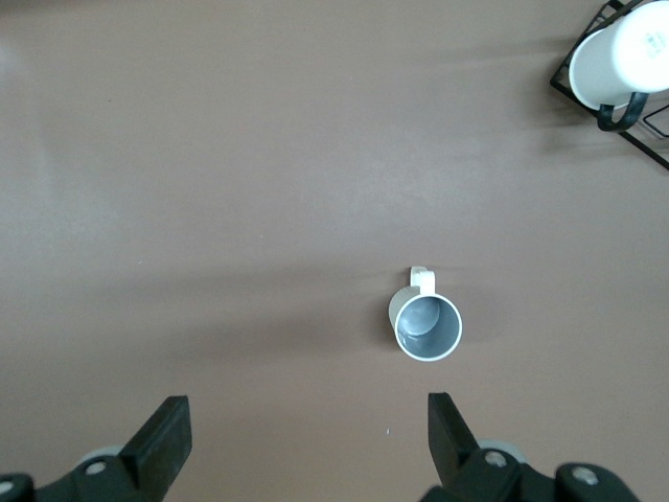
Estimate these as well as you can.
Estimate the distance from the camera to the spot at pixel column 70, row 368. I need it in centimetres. 60.0cm.
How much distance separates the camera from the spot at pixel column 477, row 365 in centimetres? 58.8cm.
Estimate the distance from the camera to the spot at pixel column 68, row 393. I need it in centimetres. 60.3cm.
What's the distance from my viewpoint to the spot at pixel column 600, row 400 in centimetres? 58.8cm.
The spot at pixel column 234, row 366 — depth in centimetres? 59.6cm.
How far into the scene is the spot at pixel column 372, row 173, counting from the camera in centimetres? 56.9cm.
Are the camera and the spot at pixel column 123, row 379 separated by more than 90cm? Nope.
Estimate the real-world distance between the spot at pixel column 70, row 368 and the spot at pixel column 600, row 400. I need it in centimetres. 78.7cm.
